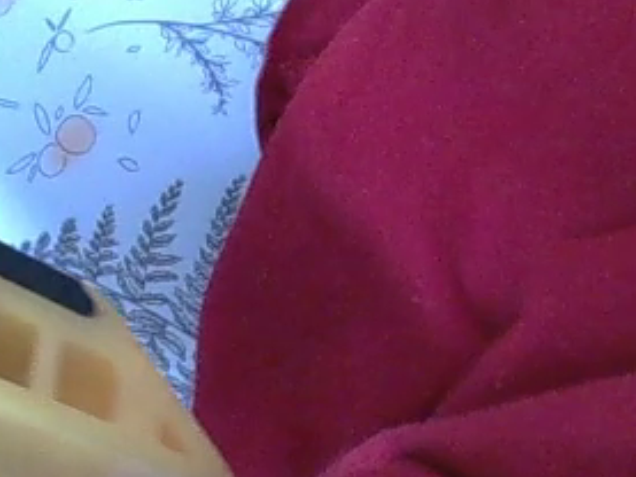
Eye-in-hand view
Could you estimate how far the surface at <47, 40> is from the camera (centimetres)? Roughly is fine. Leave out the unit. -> 26
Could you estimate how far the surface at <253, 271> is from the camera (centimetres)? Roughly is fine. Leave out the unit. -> 20
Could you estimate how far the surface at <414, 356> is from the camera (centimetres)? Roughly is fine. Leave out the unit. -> 18
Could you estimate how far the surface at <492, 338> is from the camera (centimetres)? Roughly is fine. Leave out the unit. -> 18
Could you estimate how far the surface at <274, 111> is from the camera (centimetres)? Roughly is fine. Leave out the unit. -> 22
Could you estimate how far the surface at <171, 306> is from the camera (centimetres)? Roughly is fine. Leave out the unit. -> 23
